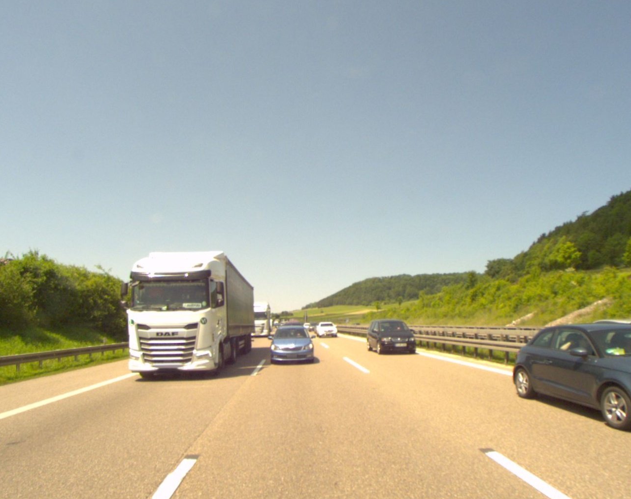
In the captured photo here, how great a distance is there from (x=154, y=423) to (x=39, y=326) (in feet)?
63.5

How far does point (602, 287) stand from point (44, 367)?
5853 cm

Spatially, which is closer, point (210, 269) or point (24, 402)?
point (24, 402)

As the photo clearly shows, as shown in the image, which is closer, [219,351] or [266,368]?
[219,351]

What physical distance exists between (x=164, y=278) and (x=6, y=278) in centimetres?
1305

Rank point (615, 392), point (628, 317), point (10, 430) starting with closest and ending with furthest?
1. point (615, 392)
2. point (10, 430)
3. point (628, 317)

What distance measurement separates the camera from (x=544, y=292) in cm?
6407

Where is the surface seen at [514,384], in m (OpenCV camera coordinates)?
(3.85, 2.65, 8.62)

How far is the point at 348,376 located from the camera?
1308 cm

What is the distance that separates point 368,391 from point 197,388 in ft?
14.6

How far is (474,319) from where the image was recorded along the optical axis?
73.9 metres

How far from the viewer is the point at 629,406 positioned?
19.2ft

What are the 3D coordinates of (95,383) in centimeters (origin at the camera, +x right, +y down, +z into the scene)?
(-660, 399, 1262)

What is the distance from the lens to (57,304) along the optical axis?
24810mm

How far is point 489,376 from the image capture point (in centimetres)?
1261

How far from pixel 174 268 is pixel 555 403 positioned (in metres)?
9.84

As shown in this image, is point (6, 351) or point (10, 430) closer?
point (10, 430)

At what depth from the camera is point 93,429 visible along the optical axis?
6.82 metres

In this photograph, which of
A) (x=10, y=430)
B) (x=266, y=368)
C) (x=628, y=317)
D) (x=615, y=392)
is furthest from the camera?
(x=628, y=317)

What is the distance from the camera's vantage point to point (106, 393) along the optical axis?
10.7 meters

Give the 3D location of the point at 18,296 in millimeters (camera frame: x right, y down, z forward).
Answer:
(-14356, 2272, 20850)

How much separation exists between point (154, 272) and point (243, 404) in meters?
5.40

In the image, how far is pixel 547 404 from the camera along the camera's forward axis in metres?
8.24
